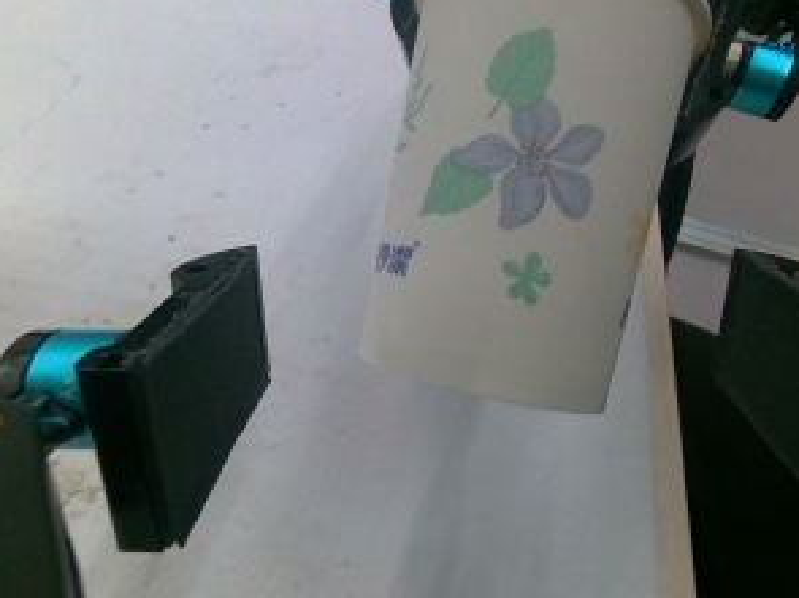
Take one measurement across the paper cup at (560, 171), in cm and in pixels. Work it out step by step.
Actual span ~ 5.0 cm
Edges: (398, 145), (657, 188)
Apparent span = sqrt((657 - 398)**2 + (188 - 145)**2) = 263 px
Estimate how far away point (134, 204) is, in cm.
25.5
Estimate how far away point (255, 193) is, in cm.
26.8
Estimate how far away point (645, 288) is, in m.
0.254
